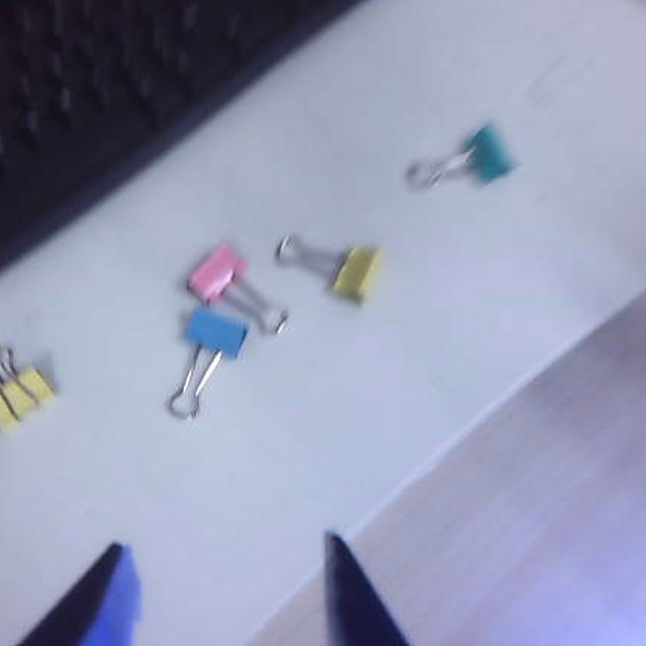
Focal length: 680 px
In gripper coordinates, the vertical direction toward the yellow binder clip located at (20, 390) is down.
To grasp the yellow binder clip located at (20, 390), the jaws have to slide left.
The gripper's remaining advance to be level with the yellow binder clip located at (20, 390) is 170 millimetres.
